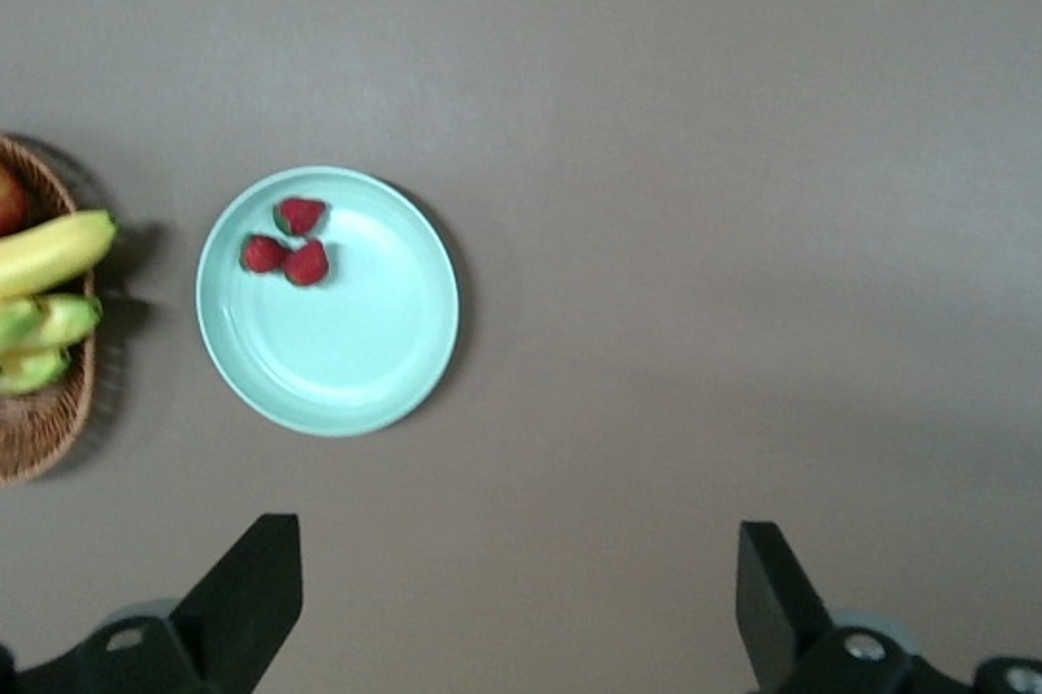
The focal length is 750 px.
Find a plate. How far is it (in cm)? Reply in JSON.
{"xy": [337, 358], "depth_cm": 56.9}
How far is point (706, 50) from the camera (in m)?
0.528
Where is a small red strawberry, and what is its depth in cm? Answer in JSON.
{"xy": [264, 252], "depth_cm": 54.0}
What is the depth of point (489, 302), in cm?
56.1
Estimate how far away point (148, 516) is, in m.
0.604
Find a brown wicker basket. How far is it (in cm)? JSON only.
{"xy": [4, 441], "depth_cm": 59.0}
